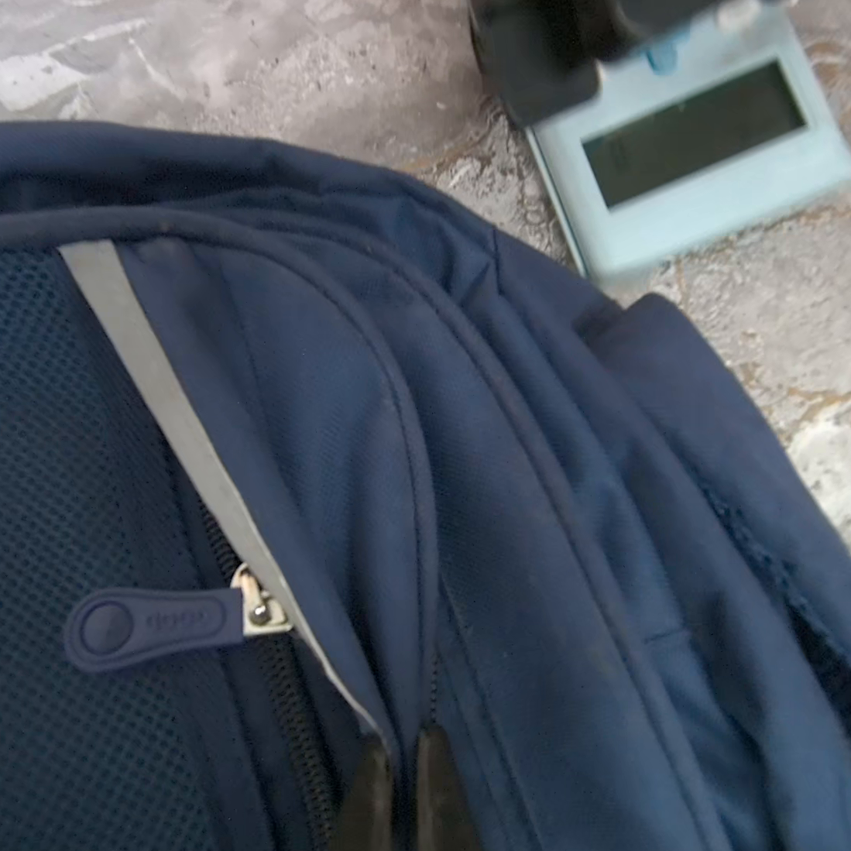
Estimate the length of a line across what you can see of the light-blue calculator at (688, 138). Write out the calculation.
Actual size ≈ 8.5 cm
Opposite edges: (552, 201), (816, 80)
Size in the image = sqrt((816 - 552)^2 + (201 - 80)^2) = 290 px
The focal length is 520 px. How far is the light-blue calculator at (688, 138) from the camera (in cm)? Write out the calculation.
Depth = focal length * actual size / size in the image = 520 * 8.5 / 290 = 15.2 cm
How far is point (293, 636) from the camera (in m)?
0.103
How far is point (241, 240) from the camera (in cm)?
11.8
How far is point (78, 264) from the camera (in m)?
0.111
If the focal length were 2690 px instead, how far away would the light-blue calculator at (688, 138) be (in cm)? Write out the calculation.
Depth = focal length * actual size / size in the image = 2690 * 8.5 / 290 = 78.8 cm
